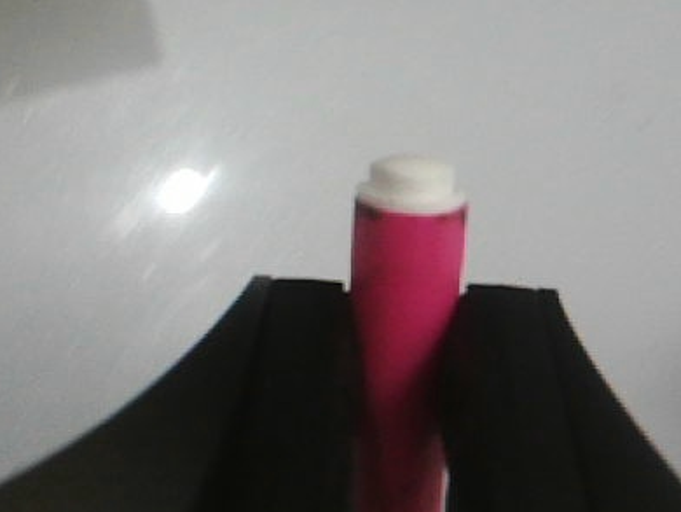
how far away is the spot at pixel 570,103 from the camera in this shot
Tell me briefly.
Roughly 34.2 cm from the viewpoint.
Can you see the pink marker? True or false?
true
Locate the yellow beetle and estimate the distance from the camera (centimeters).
This photo doesn't show any yellow beetle.
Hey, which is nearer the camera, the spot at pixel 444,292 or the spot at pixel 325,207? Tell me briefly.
Should be the spot at pixel 444,292.
